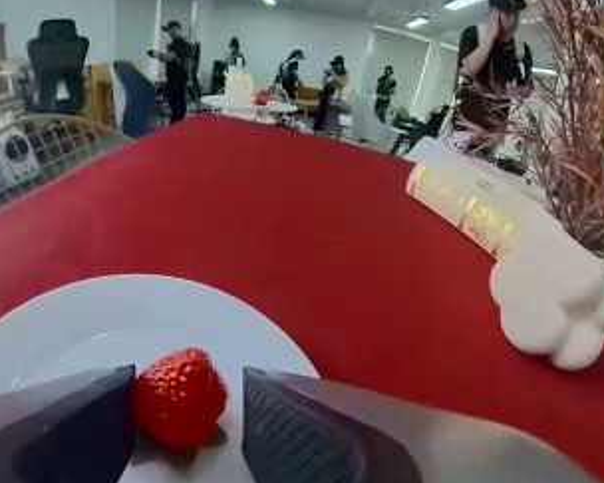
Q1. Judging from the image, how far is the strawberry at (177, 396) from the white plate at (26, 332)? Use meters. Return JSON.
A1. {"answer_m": 0.074}

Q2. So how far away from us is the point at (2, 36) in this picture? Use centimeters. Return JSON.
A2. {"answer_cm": 136.2}

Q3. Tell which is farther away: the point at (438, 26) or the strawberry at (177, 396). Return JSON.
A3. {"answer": "point at (438, 26)"}

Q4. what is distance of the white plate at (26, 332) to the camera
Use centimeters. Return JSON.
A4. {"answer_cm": 9.0}

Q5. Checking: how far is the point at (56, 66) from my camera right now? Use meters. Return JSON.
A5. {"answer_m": 1.610}

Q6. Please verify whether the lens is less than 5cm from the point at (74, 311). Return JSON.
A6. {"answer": false}

